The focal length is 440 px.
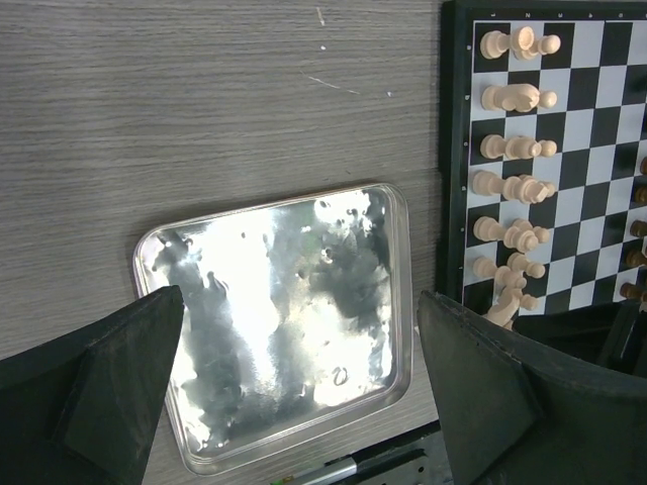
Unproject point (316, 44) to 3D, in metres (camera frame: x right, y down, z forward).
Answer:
(-0.004, -0.121, 0.267)

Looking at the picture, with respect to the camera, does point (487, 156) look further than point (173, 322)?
Yes

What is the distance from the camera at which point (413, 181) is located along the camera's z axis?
32.3 cm

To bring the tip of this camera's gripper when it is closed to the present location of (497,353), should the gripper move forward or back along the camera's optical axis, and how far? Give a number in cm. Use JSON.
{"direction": "back", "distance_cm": 5.9}

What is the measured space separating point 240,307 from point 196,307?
2.9 cm

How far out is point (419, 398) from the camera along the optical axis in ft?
1.267

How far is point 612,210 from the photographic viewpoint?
0.402m

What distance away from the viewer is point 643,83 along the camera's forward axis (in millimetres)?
376

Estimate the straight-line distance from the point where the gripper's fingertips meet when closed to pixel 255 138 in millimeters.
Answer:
147

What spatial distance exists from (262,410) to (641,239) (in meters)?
0.394

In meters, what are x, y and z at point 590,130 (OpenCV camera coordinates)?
(0.218, -0.091, 0.363)

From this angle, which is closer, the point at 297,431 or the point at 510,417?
the point at 510,417

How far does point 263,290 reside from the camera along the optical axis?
0.959ft

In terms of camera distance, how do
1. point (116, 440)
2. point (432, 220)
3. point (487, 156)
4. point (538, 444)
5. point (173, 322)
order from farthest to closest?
1. point (432, 220)
2. point (487, 156)
3. point (173, 322)
4. point (116, 440)
5. point (538, 444)

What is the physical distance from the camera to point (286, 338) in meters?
0.310

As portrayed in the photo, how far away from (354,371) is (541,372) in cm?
27.8

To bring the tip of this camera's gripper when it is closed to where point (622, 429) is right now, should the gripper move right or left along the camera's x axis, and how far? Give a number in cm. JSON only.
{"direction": "right", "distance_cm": 4.6}

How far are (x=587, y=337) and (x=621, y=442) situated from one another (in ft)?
0.863

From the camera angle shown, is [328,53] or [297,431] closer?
[328,53]

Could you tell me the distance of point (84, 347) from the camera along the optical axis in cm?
8.9

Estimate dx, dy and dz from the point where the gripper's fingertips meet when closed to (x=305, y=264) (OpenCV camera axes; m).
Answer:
(-0.003, -0.004, 0.152)

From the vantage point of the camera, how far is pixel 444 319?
0.122 m

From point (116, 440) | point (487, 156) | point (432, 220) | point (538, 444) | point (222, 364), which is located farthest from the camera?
point (432, 220)

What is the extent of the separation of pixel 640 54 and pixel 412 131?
0.712 ft

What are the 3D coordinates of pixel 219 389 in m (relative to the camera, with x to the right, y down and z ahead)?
(-0.072, 0.101, 0.298)

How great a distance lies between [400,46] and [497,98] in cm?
7.4

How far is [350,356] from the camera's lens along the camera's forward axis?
13.32 inches
